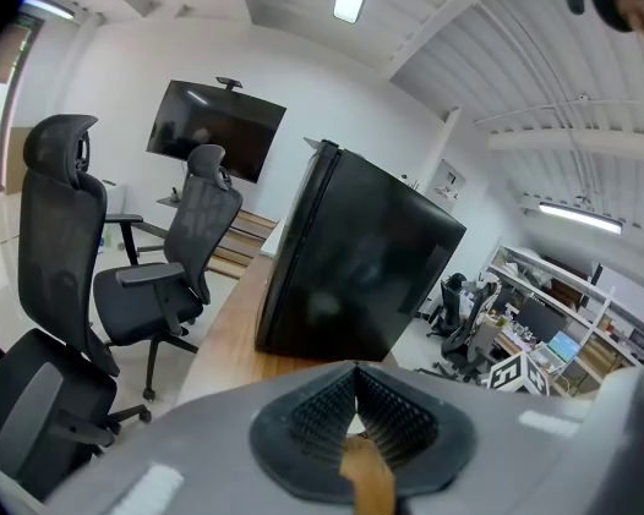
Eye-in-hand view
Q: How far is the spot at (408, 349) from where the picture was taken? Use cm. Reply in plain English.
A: The camera sees the spot at (408, 349) at a depth of 183.4 centimeters.
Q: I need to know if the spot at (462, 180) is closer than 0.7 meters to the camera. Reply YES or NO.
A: NO
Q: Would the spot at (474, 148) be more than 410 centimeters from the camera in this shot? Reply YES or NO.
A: NO
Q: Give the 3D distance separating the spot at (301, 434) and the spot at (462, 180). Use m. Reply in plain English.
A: The estimated distance from the spot at (462, 180) to the spot at (301, 434) is 2.735 meters.
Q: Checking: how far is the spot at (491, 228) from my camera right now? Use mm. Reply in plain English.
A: The spot at (491, 228) lies at roughly 2204 millimeters from the camera.
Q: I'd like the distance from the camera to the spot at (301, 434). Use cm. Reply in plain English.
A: The spot at (301, 434) has a depth from the camera of 5.7 centimeters.
